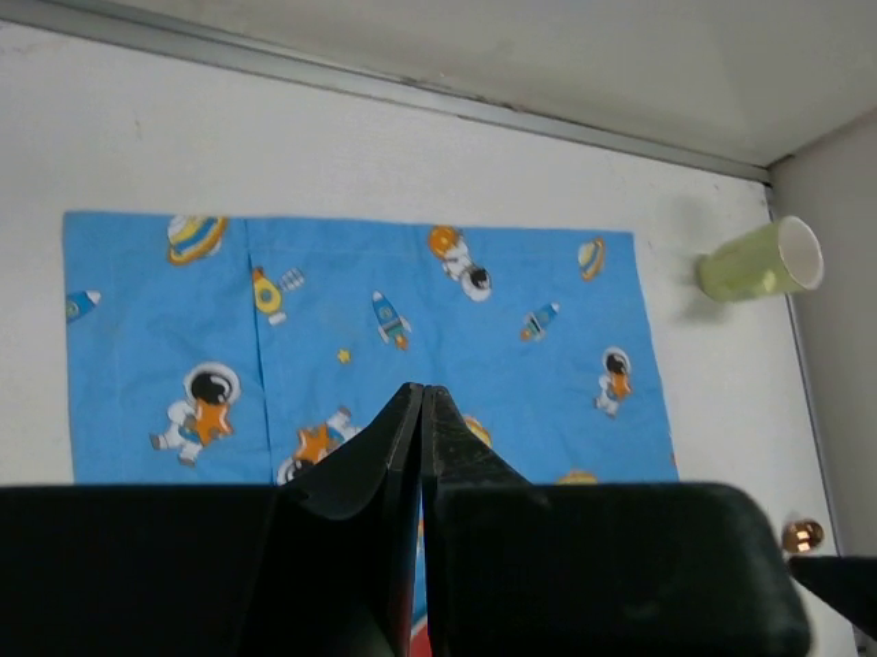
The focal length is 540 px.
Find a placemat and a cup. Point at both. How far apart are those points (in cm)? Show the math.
Placemat: pixel (356, 329), depth ≈ 45.1 cm
Cup: pixel (761, 260), depth ≈ 58.5 cm
Difference in the image plane ≈ 43.0 cm
Depth difference = 58.5 - 45.1 = 13.4 cm
Straight-line distance = sqrt(difference in the image plane^2 + depth difference^2) = sqrt(43.0^2 + 13.4^2) = 45.0 cm
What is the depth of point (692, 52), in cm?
54.1
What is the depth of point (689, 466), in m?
0.601
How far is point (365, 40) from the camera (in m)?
0.480
